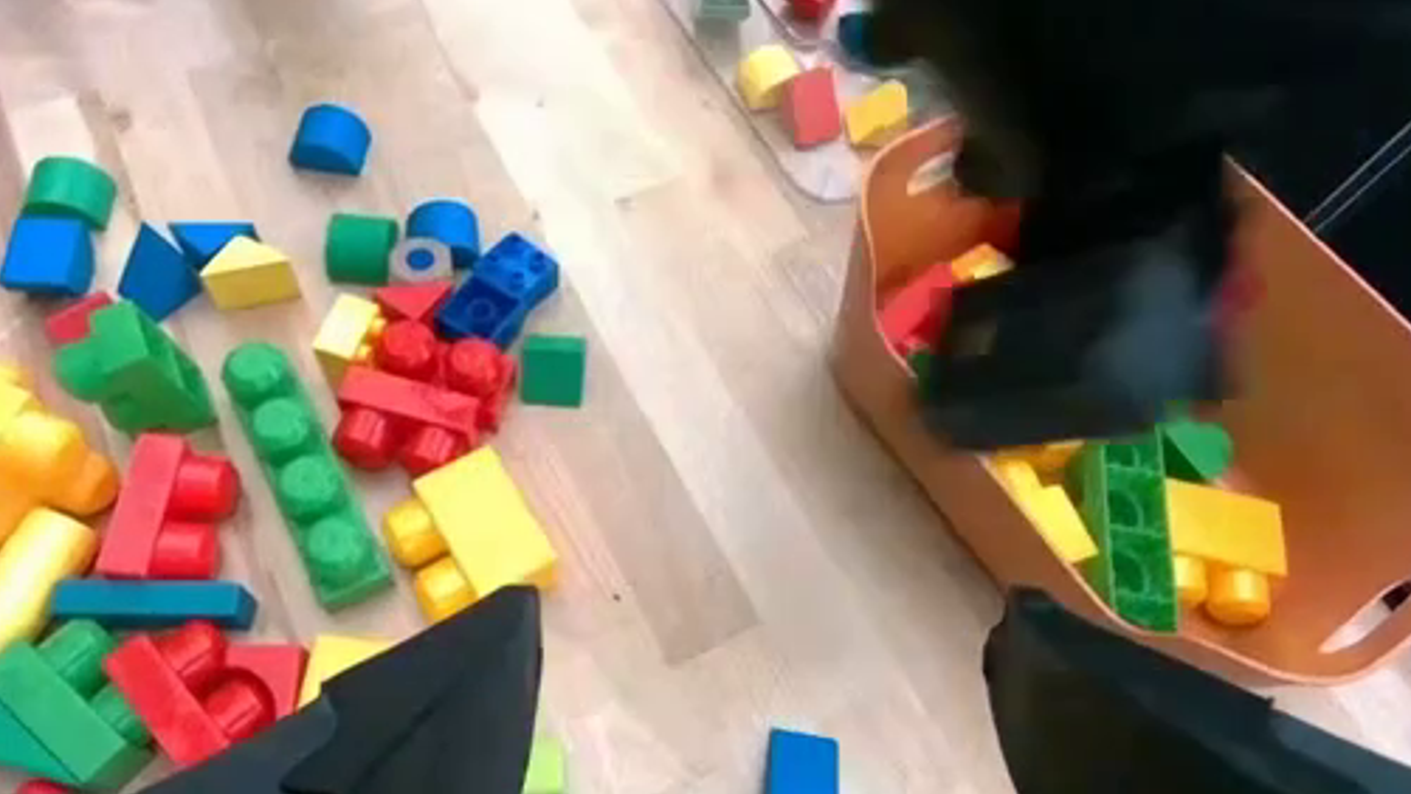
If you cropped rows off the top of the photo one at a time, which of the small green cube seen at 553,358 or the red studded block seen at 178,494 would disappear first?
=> the small green cube
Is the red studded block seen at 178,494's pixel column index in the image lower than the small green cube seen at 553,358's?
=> yes
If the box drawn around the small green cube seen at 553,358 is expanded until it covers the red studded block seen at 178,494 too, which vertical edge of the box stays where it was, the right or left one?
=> right
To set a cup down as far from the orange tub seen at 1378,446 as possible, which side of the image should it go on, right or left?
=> left
